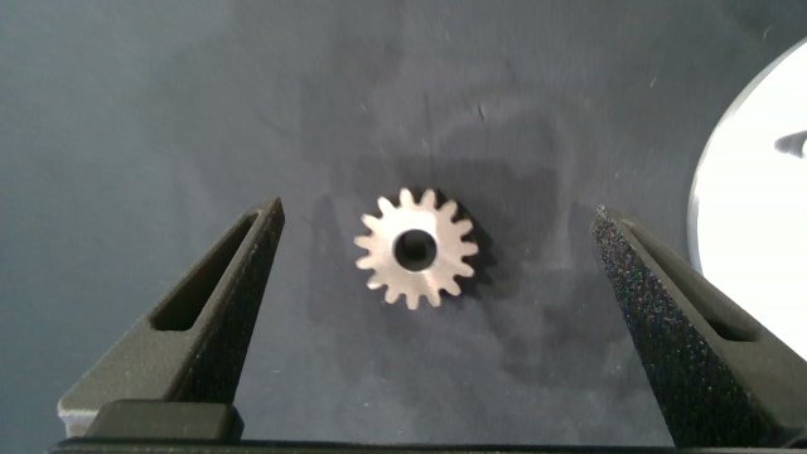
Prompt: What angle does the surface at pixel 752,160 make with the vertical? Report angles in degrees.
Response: 89 degrees.

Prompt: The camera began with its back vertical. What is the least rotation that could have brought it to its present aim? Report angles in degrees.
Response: 79 degrees.

